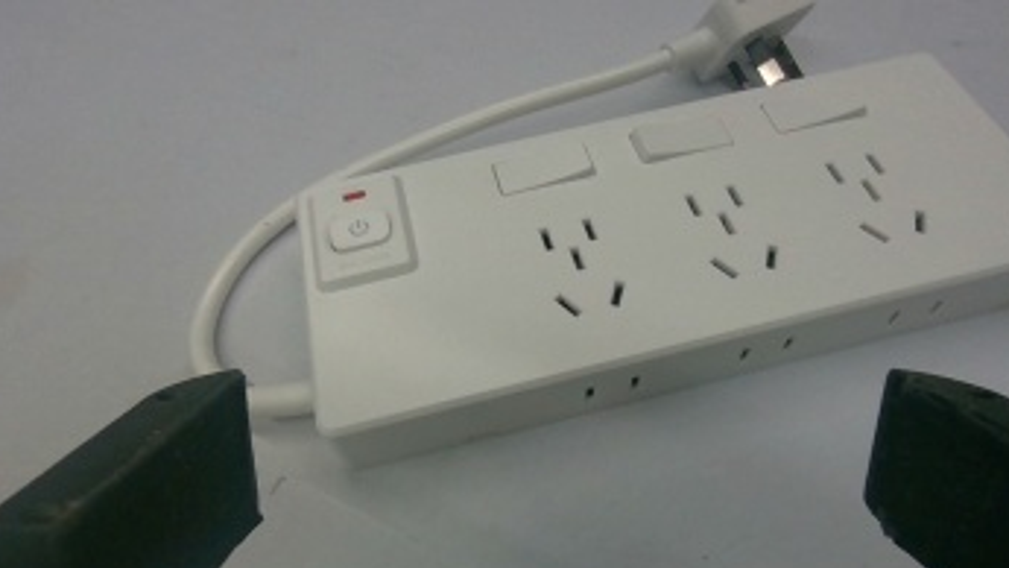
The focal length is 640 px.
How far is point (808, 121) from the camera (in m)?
0.19
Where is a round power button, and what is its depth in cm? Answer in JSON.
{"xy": [355, 232], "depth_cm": 18.4}
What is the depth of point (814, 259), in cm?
17.0
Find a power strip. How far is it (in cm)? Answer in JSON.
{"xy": [700, 264], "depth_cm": 17.2}
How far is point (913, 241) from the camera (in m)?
0.17
